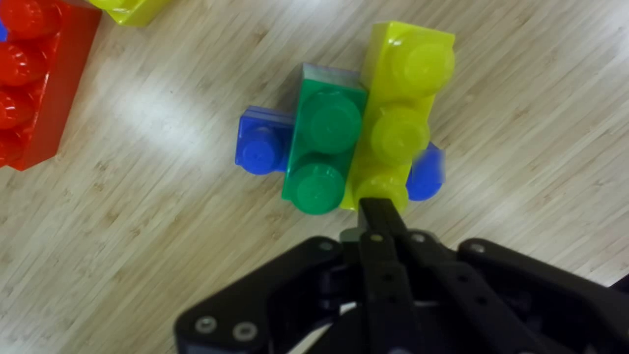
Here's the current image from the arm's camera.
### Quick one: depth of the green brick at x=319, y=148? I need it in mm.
170 mm.

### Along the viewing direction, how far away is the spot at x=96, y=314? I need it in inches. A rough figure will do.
14 in.

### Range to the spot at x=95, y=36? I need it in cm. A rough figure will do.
27 cm.

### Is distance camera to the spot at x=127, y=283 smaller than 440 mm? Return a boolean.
True

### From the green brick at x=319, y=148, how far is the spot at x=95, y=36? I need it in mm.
210 mm.

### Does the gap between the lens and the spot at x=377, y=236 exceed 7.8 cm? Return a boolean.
True

